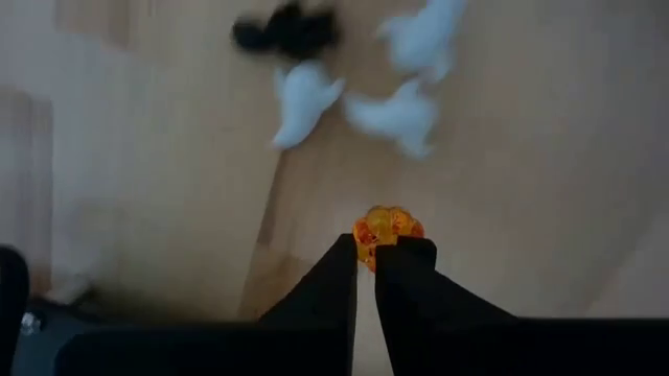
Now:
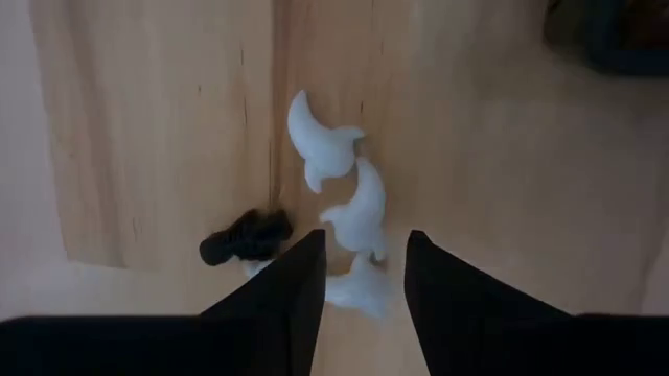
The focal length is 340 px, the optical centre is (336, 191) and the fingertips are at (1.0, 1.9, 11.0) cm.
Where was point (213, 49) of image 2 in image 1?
out of view
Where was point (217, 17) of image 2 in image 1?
out of view
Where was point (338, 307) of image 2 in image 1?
[365, 134]
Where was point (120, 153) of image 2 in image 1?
out of view
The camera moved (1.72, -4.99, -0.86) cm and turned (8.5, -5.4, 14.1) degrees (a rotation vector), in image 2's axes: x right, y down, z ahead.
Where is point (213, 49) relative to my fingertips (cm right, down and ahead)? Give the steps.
Same point in image 1: out of view, so can't triangulate
Depth ≈ 11.4 cm
Right of the camera = (x - centre x) · depth / focal length = (213 - 336) · 11.4 / 340 = -4.1 cm
Down from the camera = (y - centre y) · depth / focal length = (49 - 191) · 11.4 / 340 = -4.8 cm
From the fingertips = (right, down, depth) - fingertips = (-4.1, -4.8, 11.4) - (1.0, 1.9, 11.0) = (-5.1, -6.7, 0.4) cm
If I closed now, would that point be between the fingertips? no
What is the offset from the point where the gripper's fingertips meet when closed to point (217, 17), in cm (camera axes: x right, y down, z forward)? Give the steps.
Same point in image 1: out of view, so can't triangulate
Depth ≈ 11.2 cm
Right of the camera = (x - centre x) · depth / focal length = (217 - 336) · 11.2 / 340 = -3.9 cm
Down from the camera = (y - centre y) · depth / focal length = (17 - 191) · 11.2 / 340 = -5.7 cm
From the fingertips = (right, down, depth) - fingertips = (-3.9, -5.7, 11.2) - (1.0, 1.9, 11.0) = (-4.9, -7.6, 0.2) cm
If I closed now, would that point be between the fingertips? no
